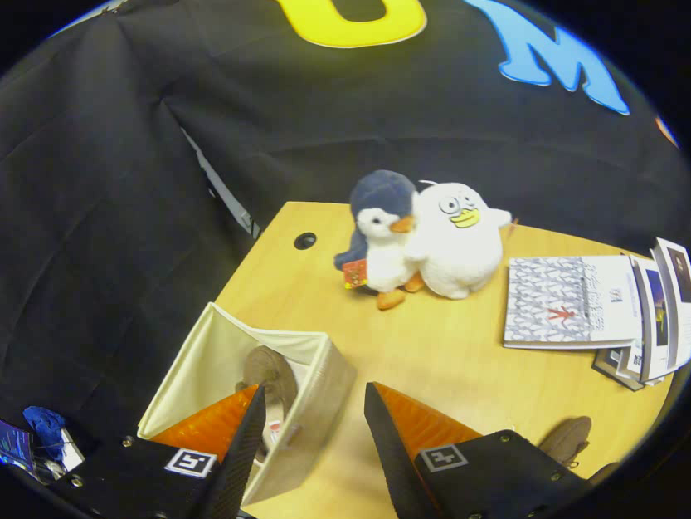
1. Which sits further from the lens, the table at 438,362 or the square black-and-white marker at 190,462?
The table
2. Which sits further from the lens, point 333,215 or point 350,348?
Point 333,215
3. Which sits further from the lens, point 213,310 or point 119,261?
Point 119,261
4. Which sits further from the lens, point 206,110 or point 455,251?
Point 206,110
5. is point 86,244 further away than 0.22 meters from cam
Yes
